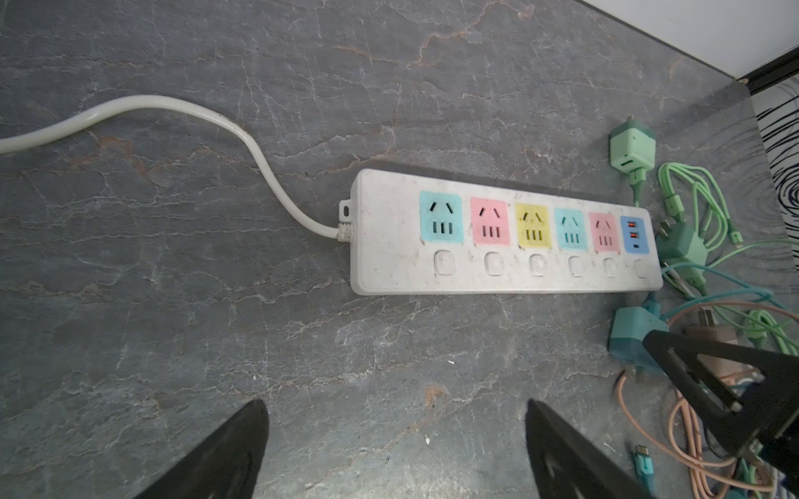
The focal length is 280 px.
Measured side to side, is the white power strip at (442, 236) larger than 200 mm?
nope
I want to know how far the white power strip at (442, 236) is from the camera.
19.7 cm
